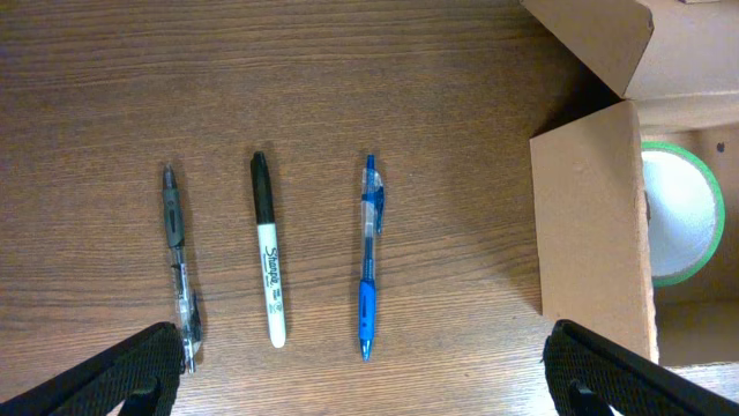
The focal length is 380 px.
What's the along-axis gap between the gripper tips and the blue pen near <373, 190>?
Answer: Approximately 17.3 centimetres.
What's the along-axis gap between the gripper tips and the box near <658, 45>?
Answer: Approximately 12.8 centimetres.
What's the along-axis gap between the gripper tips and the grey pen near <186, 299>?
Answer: Approximately 13.4 centimetres.
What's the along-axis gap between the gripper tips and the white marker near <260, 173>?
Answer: Approximately 17.3 centimetres.
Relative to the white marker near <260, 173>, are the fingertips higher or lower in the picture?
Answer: The fingertips are lower in the picture.
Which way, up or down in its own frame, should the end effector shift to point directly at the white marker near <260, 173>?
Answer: Move the gripper down.
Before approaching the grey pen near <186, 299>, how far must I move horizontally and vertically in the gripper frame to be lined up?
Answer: Move the gripper 12.7 centimetres to the left and 9.9 centimetres down.
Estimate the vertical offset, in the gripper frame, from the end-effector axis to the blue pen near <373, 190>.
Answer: You'd move 3.2 centimetres down.
